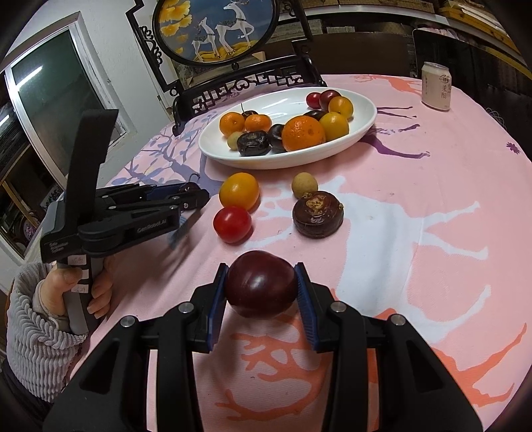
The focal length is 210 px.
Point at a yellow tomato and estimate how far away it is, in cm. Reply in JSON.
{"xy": [239, 191], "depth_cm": 18.1}
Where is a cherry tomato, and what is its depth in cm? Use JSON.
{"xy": [231, 222], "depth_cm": 16.3}
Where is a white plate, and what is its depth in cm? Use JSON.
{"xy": [283, 105], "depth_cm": 34.0}
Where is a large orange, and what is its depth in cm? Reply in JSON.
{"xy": [303, 131], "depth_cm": 18.3}
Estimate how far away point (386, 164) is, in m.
0.184
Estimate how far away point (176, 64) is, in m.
1.132
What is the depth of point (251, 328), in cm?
12.2
